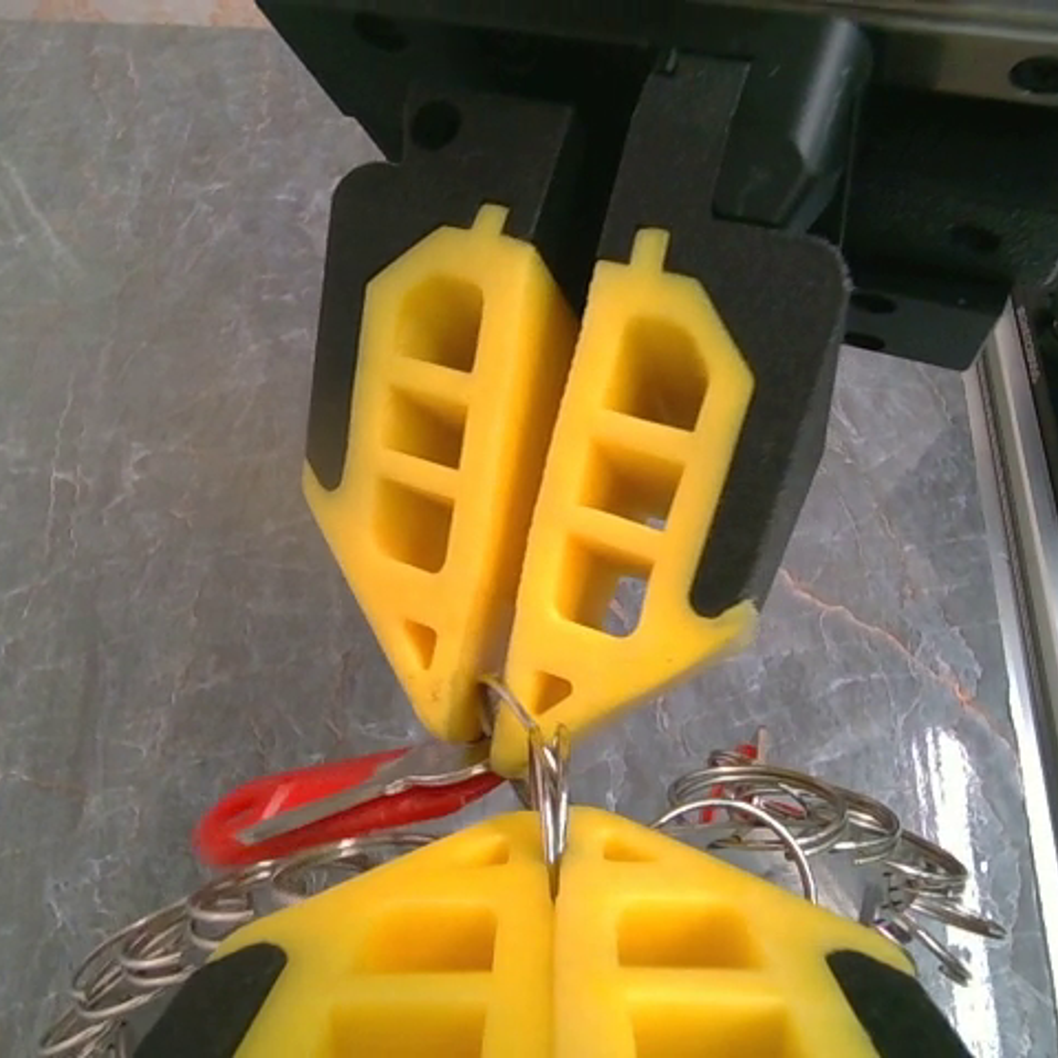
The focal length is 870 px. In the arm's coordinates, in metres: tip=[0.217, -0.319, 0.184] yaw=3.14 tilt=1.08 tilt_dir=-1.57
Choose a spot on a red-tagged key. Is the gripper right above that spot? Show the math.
Red-tagged key: at (272, 816)
Going straight down, the gripper lands at: (574, 1031)
Gap right in the picture ≈ -0.038 m
Gap up in the picture ≈ 0.010 m
Picture right, in the arm's axes = (cos(yaw), sin(yaw)) = (cos(3.14), sin(3.14)) = (-1.000, 0.002)
Picture up, in the arm's axes = (-sin(yaw), cos(yaw)) = (-0.002, -1.000)
Move = gap right · picture right + gap up · picture up = -0.038 · (-1.000, 0.002) + 0.010 · (-0.002, -1.000) = (0.038, -0.010) m
Target = tip + move = (0.217, -0.319) + (0.038, -0.010) = (0.255, -0.329) m
Distance to move = √(0.038² + (-0.010)²) = 0.039 m
Lined up (within 0.02 m)? 0.039 ≥ 0.02, so no
